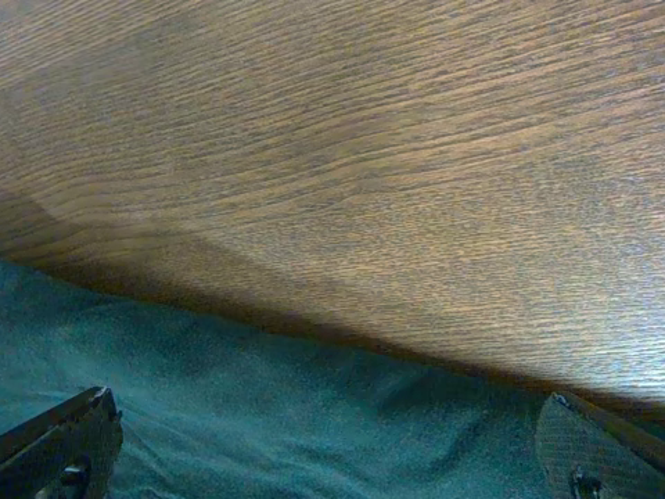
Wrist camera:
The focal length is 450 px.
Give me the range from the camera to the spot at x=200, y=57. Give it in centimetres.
21.7
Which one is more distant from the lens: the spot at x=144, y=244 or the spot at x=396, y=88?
spot at x=144, y=244
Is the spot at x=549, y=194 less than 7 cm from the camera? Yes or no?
No.
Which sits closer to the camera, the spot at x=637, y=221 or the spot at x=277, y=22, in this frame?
spot at x=637, y=221
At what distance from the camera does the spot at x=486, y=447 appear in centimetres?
17.6
